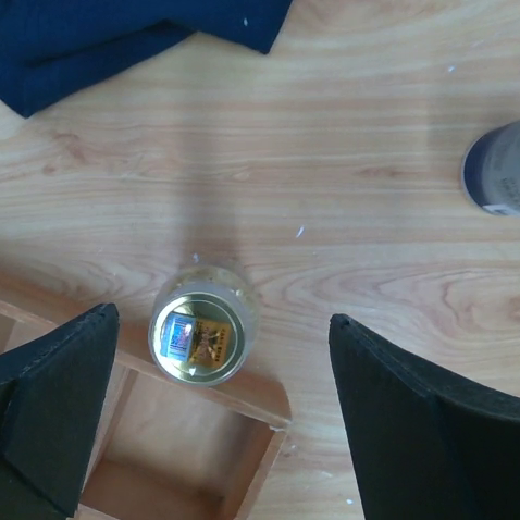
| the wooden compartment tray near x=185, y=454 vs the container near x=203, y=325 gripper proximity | the container |
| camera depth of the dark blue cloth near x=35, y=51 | 22.0 cm |
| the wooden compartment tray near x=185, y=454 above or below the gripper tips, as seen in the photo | below |
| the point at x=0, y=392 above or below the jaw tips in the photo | below |
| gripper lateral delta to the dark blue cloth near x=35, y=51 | left by 10.1 cm |
